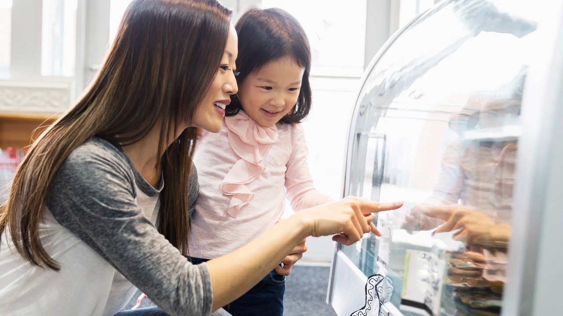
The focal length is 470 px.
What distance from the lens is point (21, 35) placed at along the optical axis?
2.67 metres

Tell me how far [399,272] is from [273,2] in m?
2.33

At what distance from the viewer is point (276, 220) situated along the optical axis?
1.10 metres

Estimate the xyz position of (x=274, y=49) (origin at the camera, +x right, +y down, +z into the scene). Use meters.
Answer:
(-0.02, -0.23, 1.01)

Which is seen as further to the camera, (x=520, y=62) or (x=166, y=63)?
(x=166, y=63)

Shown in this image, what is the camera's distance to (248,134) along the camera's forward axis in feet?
3.52

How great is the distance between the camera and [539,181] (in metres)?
0.43

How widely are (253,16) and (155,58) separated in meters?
0.40

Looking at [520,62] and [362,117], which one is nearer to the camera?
[520,62]

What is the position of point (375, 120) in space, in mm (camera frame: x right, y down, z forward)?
(194, -76, 964)

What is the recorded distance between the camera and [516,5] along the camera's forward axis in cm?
56

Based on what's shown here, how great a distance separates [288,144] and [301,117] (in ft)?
0.26

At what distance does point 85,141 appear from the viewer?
703 mm

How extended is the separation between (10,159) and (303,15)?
1.76 meters

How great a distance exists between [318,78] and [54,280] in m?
2.28

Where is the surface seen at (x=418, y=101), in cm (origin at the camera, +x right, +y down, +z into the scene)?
(22, -9, 76)

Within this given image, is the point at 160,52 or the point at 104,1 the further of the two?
the point at 104,1

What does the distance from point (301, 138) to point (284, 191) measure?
142mm

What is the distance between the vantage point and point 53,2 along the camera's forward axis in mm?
2713

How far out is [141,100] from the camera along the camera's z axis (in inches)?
29.0

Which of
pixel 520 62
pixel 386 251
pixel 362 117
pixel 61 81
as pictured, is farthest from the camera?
pixel 61 81

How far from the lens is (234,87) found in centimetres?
85

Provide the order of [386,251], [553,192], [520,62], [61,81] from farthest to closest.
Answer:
[61,81], [386,251], [520,62], [553,192]
